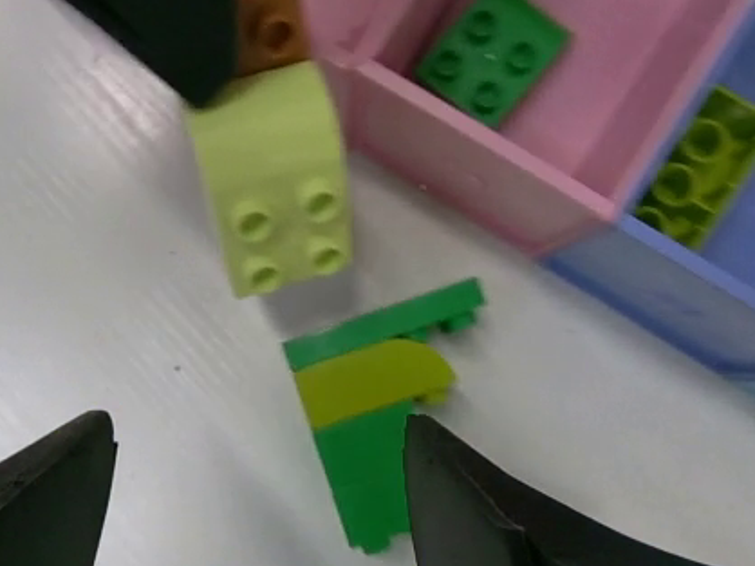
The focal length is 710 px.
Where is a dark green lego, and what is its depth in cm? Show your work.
Location: (495, 40)
Endpoints: (456, 24), (530, 87)
Size in the image = √((530 - 456)² + (87 - 24)²) = 97 px
Real size ≈ 3.1 cm
Distance from the camera = focal length × real size / size in the image = 710 × 3.1 / 97 = 22.7 cm
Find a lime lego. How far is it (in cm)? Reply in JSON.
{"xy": [703, 163], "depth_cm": 21.5}
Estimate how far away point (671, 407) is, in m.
0.238
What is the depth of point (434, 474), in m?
0.117
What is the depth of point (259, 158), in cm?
15.5
